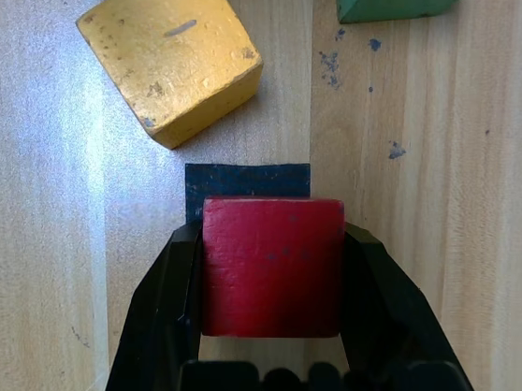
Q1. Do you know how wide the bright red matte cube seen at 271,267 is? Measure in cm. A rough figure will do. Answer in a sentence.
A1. A grasp on the bright red matte cube seen at 271,267 requires a jaw opening of about 4 cm.

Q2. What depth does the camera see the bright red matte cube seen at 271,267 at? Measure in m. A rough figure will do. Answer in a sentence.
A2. The range from the camera to the bright red matte cube seen at 271,267 is 0.11 m.

